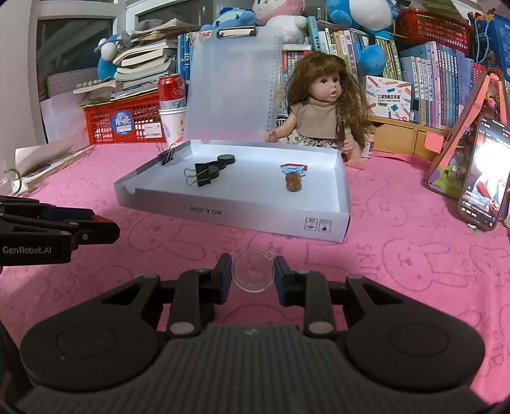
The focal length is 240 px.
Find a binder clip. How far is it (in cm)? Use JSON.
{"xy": [204, 171], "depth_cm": 34.3}
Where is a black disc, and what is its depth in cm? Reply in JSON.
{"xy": [227, 158], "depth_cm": 42.0}
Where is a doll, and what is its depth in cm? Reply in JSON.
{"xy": [328, 111], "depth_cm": 43.0}
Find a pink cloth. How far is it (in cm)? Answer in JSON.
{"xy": [408, 242], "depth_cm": 22.6}
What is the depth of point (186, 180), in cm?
36.4
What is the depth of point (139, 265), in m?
0.204
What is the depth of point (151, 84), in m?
0.521
